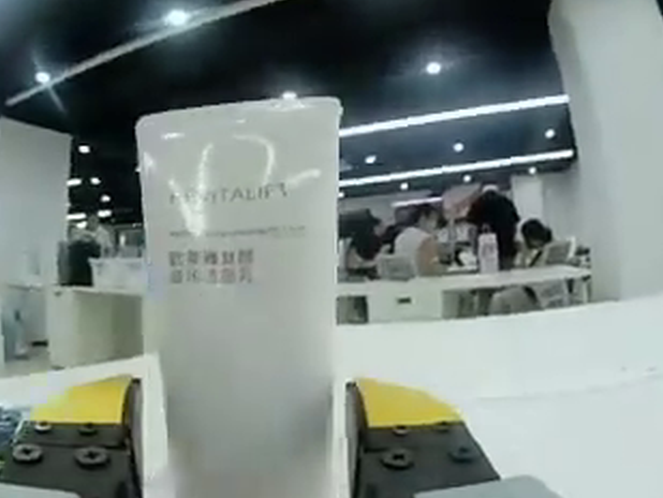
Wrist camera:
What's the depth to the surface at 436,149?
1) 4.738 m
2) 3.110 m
1
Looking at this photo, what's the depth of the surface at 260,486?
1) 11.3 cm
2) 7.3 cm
1
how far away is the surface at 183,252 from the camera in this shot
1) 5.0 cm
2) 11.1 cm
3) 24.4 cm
2
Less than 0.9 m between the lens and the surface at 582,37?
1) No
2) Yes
1
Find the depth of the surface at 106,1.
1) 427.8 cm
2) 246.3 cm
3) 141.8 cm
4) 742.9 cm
2
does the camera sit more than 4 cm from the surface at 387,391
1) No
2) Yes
2
